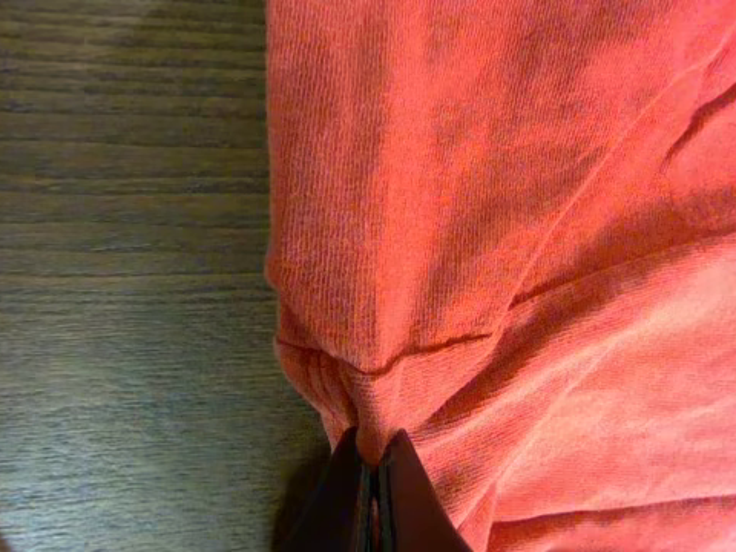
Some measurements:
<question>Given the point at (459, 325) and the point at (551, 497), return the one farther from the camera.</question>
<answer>the point at (551, 497)</answer>
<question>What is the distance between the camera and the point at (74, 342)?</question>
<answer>4.9 inches</answer>
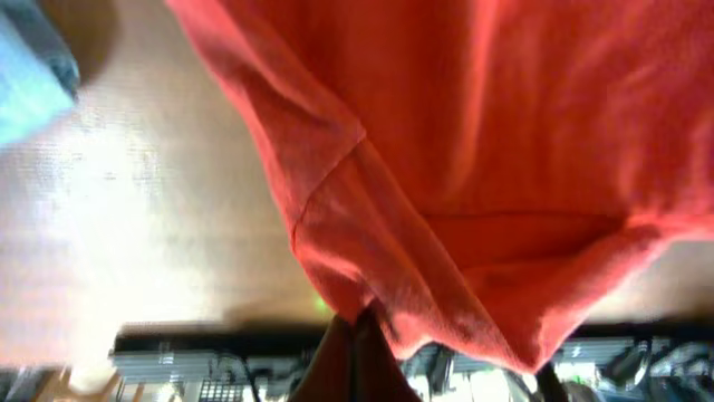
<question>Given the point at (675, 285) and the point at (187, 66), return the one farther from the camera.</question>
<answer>the point at (675, 285)</answer>
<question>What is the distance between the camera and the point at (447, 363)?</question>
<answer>15.1 inches</answer>
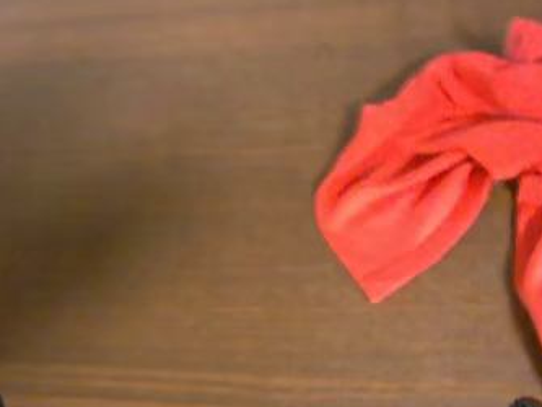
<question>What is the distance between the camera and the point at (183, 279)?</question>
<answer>13.0 inches</answer>
